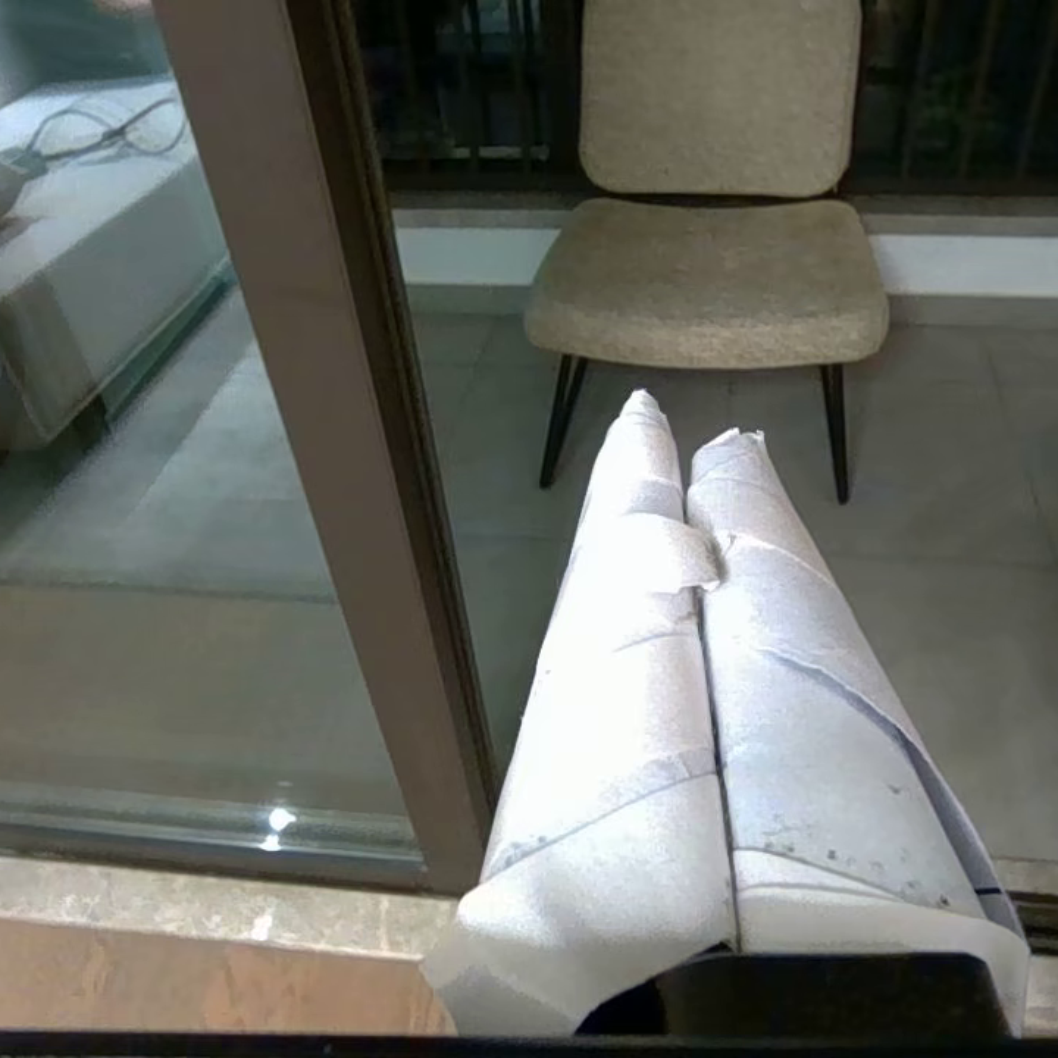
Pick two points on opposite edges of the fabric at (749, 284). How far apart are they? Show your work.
Real size ≈ 62.9 cm
Opposite edges: (535, 282), (882, 286)
Size in the image = sqrt((882 - 535)^2 + (286 - 282)^2) = 347 px
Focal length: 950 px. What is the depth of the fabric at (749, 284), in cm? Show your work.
Distance from the camera = focal length * real size / size in the image = 950 * 62.9 / 347 = 172.2 cm
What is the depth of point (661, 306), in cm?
169.7
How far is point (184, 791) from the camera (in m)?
1.199
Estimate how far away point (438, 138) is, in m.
2.355
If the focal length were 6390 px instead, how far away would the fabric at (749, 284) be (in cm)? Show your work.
Distance from the camera = focal length * real size / size in the image = 6390 * 62.9 / 347 = 1158.3 cm
